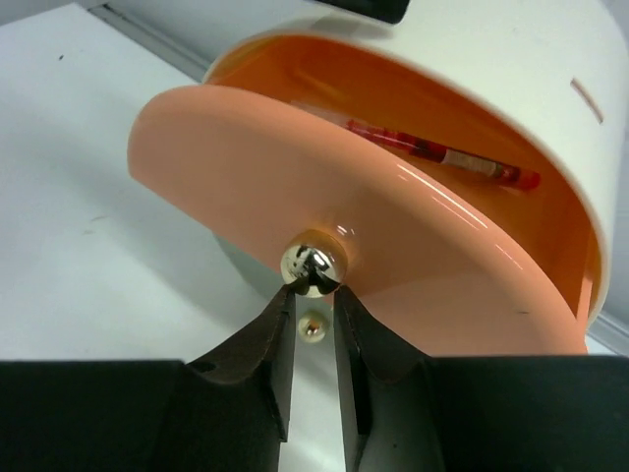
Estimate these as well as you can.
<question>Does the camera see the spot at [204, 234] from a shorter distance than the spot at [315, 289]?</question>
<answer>No</answer>
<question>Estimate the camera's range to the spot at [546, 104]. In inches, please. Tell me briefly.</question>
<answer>5.6 inches.</answer>
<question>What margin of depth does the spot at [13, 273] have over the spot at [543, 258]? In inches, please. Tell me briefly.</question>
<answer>Just about 5.8 inches.</answer>
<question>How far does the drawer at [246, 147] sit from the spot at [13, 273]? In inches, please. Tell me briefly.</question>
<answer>About 12.2 inches.</answer>
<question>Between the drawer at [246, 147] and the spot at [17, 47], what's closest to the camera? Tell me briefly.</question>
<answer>That would be the drawer at [246, 147].</answer>
